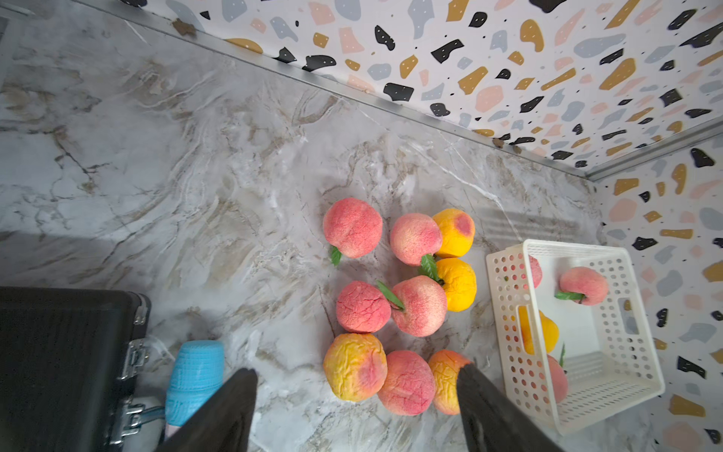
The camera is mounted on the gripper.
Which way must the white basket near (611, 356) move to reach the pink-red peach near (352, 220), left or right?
left
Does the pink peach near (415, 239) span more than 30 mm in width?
yes
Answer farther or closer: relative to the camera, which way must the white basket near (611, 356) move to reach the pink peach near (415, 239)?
closer
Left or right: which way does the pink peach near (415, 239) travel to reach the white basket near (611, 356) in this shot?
right
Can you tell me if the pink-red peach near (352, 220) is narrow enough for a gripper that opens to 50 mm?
no
